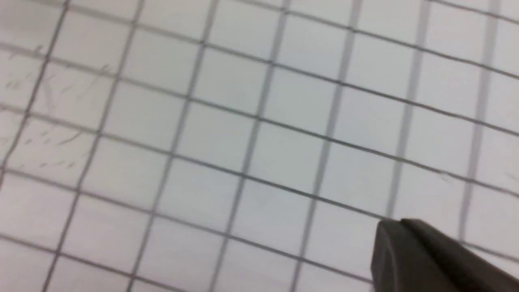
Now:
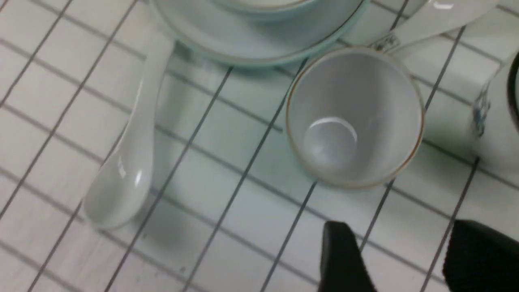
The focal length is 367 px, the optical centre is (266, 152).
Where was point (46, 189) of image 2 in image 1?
out of view
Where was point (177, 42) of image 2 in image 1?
out of view
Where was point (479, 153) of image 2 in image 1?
out of view
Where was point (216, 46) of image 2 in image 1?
out of view
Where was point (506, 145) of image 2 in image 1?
out of view
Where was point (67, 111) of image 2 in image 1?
out of view
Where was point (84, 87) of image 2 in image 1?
out of view
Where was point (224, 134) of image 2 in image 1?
out of view
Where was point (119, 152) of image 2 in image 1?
out of view
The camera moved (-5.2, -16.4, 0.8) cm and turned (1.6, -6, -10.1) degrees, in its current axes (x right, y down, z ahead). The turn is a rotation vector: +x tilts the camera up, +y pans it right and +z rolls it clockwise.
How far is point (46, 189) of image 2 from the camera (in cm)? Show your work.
Match in image 1: out of view, so can't triangulate
Estimated depth ≈ 26.4 cm
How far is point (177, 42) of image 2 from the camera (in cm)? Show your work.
Match in image 1: out of view, so can't triangulate
Estimated depth ≈ 28.0 cm
